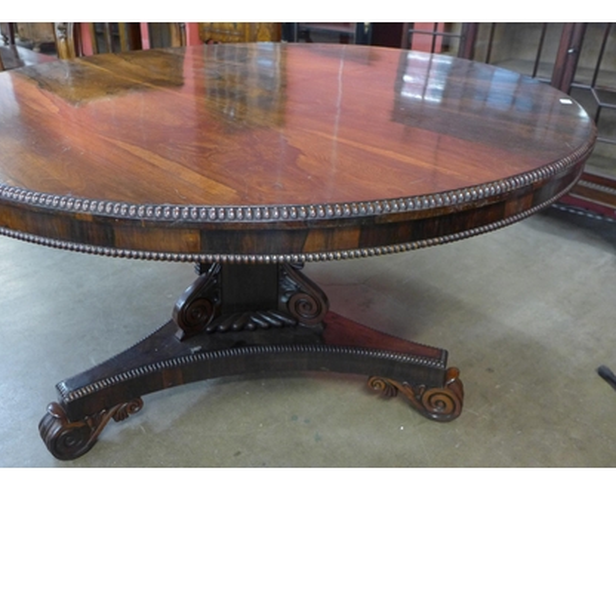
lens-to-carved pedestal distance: 1.6 m
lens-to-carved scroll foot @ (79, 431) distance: 1.5 m
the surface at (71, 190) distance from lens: 1.2 m
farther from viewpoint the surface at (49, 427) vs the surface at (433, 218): the surface at (49, 427)
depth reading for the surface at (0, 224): 1.2 m
